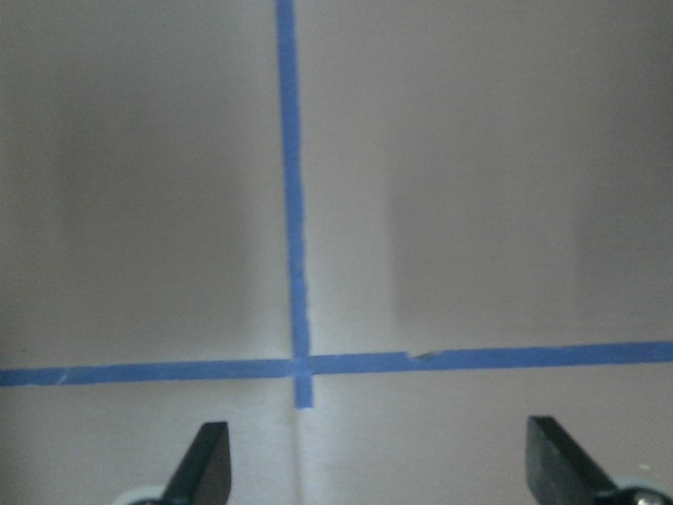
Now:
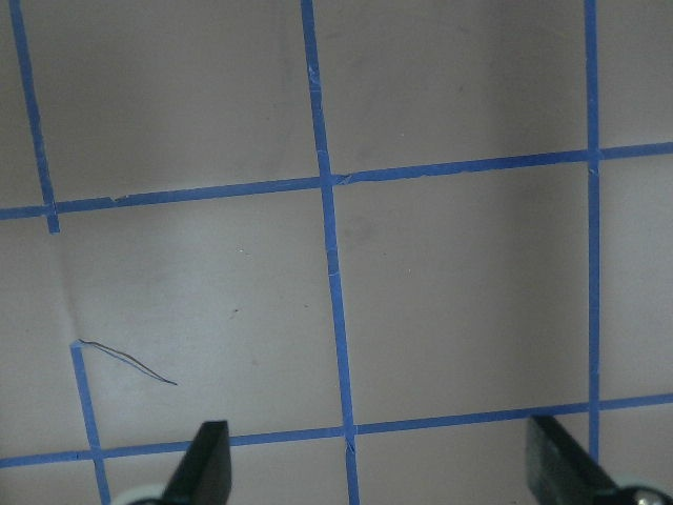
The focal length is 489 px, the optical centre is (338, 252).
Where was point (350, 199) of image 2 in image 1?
out of view
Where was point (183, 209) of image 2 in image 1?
[539, 382]
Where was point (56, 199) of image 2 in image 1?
[314, 351]
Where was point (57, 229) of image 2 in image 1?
[309, 401]
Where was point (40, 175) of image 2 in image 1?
[291, 307]
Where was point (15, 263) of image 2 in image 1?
[232, 451]
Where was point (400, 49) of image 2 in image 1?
out of view
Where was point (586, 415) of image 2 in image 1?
out of view
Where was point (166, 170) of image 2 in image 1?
[514, 311]
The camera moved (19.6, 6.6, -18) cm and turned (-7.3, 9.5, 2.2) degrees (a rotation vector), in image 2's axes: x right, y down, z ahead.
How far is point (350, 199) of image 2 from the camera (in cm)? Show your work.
Same point in image 1: out of view, so can't triangulate
Estimated depth: about 43.6 cm
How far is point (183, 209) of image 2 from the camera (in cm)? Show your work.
Same point in image 1: (539, 382)
Lens distortion: small
With the camera's turn undone = (539, 382) rotated by (7.3, -9.5, -2.2) degrees = (449, 306)
Shift in x = 449 - 183 = 266 px
Pixels from centre = 449 - 338 = 111 px
Depth = (focal length * move right - pixels from centre * move ahead) / shift = (489 * 19.6 - 111 * (-18)) / 266 = (9584.4 - (-1998)) / 266 = 11582.4 / 266 = 43.5 cm
